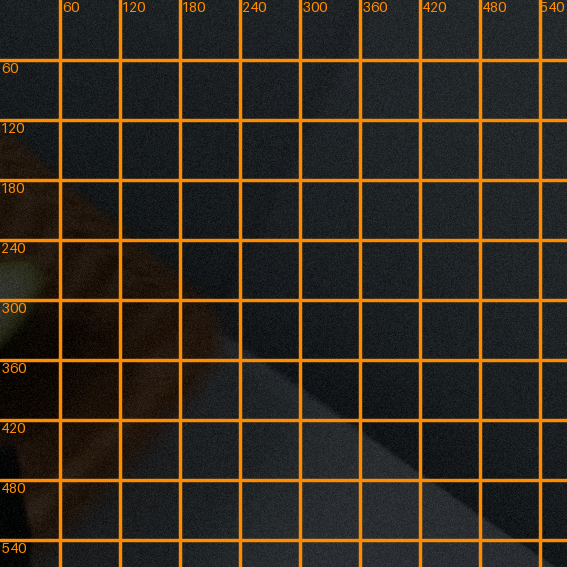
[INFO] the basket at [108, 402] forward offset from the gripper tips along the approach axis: 12 inches.
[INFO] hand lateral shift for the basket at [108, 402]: 4 inches to the left.
